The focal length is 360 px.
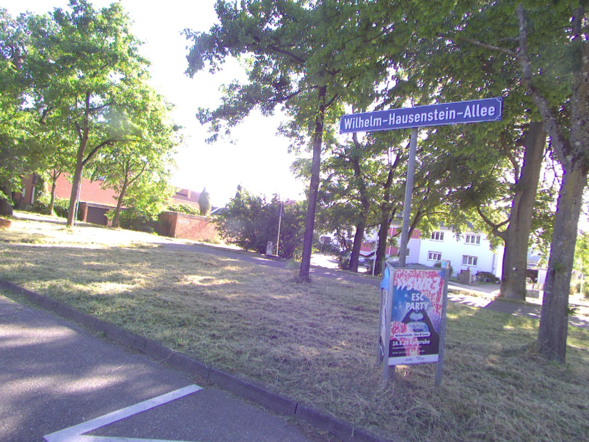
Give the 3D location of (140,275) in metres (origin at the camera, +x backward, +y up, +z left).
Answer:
(-7.80, -1.15, 3.40)

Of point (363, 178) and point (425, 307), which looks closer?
point (425, 307)

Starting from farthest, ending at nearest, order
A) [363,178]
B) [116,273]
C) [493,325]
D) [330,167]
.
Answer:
[330,167] > [363,178] > [493,325] > [116,273]

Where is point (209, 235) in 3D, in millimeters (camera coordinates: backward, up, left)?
(-33936, -1304, 8041)

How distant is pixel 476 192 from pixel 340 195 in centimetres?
988

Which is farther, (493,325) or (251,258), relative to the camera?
(251,258)

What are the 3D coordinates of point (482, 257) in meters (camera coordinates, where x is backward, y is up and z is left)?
(-46.32, -4.42, -23.24)

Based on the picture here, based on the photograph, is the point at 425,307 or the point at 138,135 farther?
the point at 138,135

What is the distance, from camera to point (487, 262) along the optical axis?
4578 centimetres

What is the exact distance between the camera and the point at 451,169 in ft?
60.2

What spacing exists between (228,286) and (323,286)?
3.28 metres

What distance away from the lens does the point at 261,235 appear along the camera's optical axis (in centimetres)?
2135

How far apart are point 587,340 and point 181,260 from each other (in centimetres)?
1092

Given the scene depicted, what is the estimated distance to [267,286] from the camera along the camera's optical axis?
8924 mm

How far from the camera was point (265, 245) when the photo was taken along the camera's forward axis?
2148 centimetres

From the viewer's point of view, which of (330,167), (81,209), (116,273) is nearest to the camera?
(116,273)

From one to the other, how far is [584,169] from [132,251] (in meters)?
13.0

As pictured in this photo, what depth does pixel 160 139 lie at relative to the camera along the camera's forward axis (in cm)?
1712

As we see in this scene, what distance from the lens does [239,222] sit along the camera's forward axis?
2401cm

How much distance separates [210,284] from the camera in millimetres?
8046

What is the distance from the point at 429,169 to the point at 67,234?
56.2 ft

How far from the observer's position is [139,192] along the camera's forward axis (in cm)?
3014

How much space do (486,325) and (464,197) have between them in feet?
33.6
